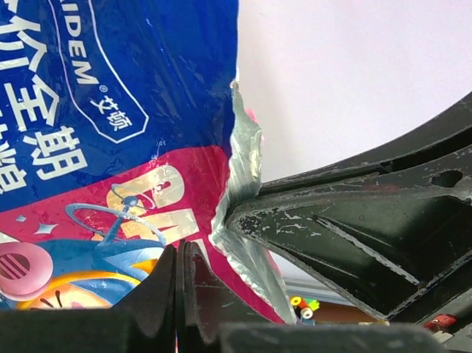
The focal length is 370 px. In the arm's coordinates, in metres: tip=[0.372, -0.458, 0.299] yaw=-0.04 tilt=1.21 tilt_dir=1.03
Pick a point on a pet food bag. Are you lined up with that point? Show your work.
Pet food bag: pixel (37, 134)
Going straight down, the gripper lands at: (124, 247)
Offset right in the image ≈ -0.040 m
Offset up in the image ≈ 0.045 m
Image right, in the arm's axes = (cos(yaw), sin(yaw)) = (cos(-0.04), sin(-0.04)) = (0.999, -0.040)
Image up, in the arm's axes = (-sin(yaw), cos(yaw)) = (0.040, 0.999)
Move = offset right × image right + offset up × image up = -0.040 × (0.999, -0.040) + 0.045 × (0.040, 0.999) = (-0.038, 0.047) m
New position = tip + move = (0.372, -0.458) + (-0.038, 0.047) = (0.334, -0.411) m
Length of the move = √((-0.038)² + 0.047²) = 0.060 m
Lined up (within 0.02 m)? 0.060 ≥ 0.02, so no
